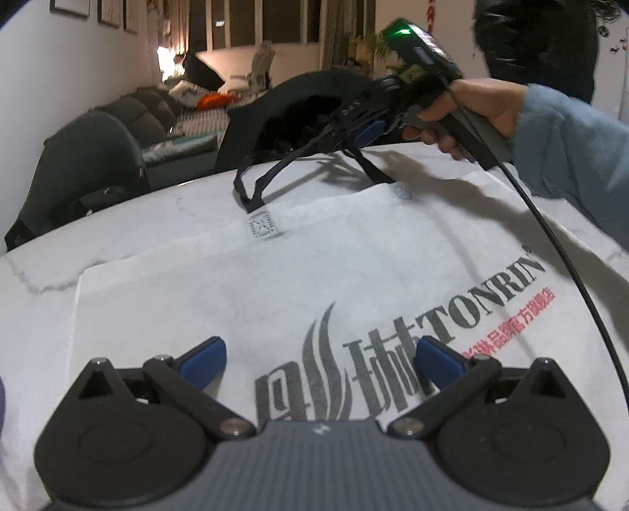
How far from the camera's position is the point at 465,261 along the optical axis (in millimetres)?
210

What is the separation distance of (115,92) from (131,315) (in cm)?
224.4

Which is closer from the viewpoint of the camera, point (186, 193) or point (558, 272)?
point (558, 272)

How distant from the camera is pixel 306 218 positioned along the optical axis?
233 millimetres

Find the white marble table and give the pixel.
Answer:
[47,256]

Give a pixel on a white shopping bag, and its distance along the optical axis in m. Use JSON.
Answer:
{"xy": [315, 275], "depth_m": 0.195}

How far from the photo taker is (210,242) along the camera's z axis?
8.50 inches

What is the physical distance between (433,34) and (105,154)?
3130 millimetres

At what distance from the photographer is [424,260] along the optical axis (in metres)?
0.209

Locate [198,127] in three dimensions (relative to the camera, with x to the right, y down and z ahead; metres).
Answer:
(-0.931, -1.075, 1.873)

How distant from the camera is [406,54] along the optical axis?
20.9cm

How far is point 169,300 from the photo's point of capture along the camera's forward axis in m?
0.176

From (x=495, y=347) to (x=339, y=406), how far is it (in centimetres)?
10.0

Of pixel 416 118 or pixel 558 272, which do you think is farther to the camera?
pixel 416 118

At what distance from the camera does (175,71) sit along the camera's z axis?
271.8 cm

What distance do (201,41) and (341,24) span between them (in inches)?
84.45

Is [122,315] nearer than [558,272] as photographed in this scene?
Yes

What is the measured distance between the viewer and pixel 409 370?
0.142 m

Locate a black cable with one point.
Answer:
(574, 274)

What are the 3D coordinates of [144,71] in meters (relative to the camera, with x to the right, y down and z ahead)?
(-1.792, -2.005, 2.016)
